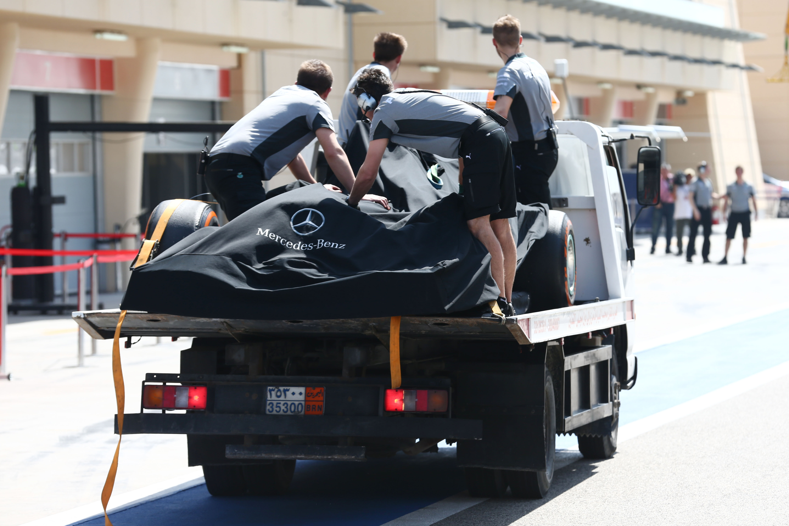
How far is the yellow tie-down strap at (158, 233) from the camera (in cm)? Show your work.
Endpoints: (177, 199), (136, 267)
True span ≈ 43.4 cm
Apparent span = √((177 - 136)² + (267 - 199)²) = 79 px
Focal length ≈ 2320 px
Depth = focal length · true span / apparent span = 2320 · 43.4 / 79 = 1274.5 cm
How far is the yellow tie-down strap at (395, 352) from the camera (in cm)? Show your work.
Endpoints: (395, 316), (395, 388)
True span ≈ 34.4 cm
Apparent span = 388 - 316 = 72 px
Depth = focal length · true span / apparent span = 2320 · 34.4 / 72 = 1108.4 cm
